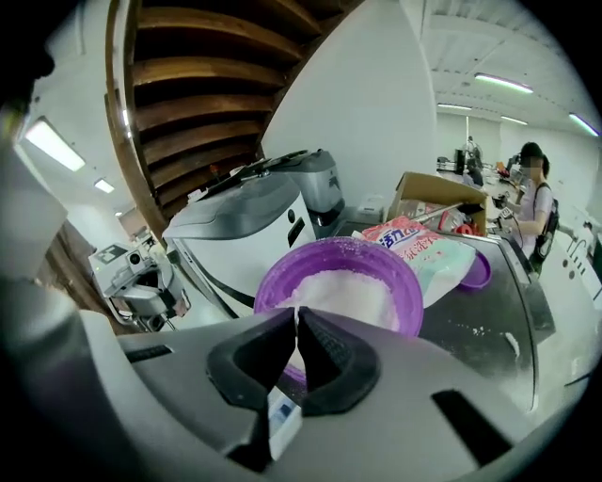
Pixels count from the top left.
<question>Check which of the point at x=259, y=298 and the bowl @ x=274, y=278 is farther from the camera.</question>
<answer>Given the point at x=259, y=298 and the bowl @ x=274, y=278, the farther one from the lens is the bowl @ x=274, y=278.</answer>
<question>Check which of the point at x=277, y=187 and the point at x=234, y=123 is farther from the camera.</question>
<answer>Given the point at x=277, y=187 and the point at x=234, y=123, the farther one from the lens is the point at x=234, y=123.</answer>
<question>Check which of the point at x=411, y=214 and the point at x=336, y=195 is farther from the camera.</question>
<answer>Given the point at x=411, y=214 and the point at x=336, y=195, the farther one from the lens is the point at x=336, y=195.</answer>
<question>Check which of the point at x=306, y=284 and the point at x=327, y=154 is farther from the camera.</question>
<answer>Given the point at x=306, y=284 and the point at x=327, y=154, the farther one from the lens is the point at x=327, y=154.</answer>
